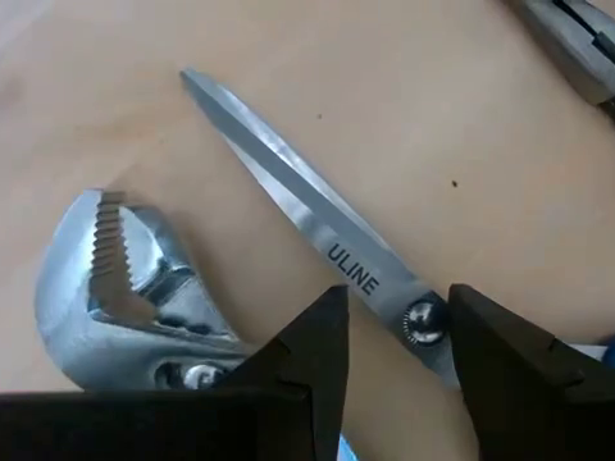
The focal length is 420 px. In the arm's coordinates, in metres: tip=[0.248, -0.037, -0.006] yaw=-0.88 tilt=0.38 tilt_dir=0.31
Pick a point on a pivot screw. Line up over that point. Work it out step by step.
Pivot screw: pixel (424, 320)
Where the gripper would land: (401, 306)
Gap right in the picture ≈ 0.006 m
Gap up in the picture ≈ -0.004 m
Picture right, in the arm's axes = (cos(yaw), sin(yaw)) = (cos(-0.88), sin(-0.88)) = (0.637, -0.771)
Picture up, in the arm's axes = (-sin(yaw), cos(yaw)) = (0.771, 0.637)
Move = gap right × picture right + gap up × picture up = 0.006 × (0.637, -0.771) + (-0.004) × (0.771, 0.637) = (0.001, -0.007) m
Target = tip + move = (0.248, -0.037) + (0.001, -0.007) = (0.249, -0.044) m
Distance to move = √(0.001² + (-0.007)²) = 0.007 m
Already lined up (within 0.02 m)? 0.007 < 0.02, so yes
